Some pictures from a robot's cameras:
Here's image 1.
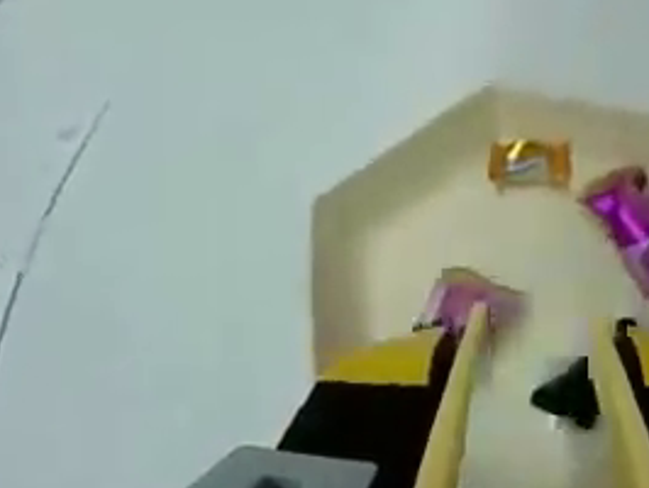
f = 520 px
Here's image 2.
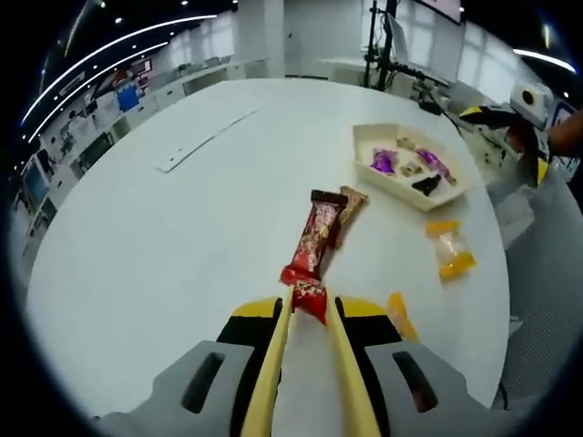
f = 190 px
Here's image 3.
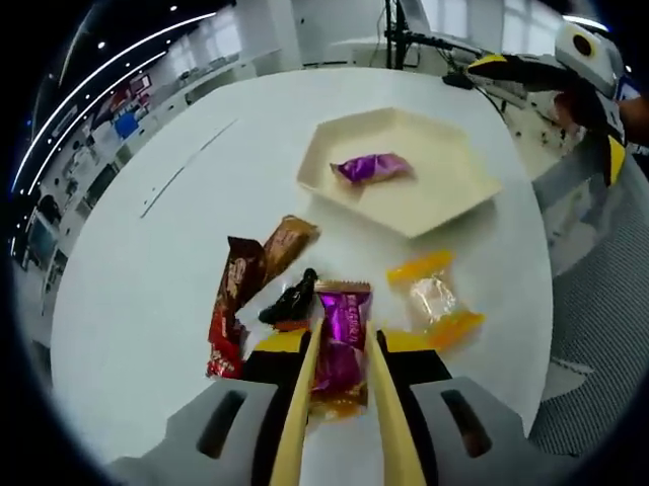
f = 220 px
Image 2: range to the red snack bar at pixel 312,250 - 16.7 cm
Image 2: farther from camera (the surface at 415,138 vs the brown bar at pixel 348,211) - The surface at 415,138
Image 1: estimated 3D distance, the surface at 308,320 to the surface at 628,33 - 27.3 cm
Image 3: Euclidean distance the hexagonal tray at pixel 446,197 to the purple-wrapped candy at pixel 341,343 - 16.9 cm
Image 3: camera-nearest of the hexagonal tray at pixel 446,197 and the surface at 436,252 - The surface at 436,252
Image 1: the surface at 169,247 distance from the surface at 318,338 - 14.2 cm
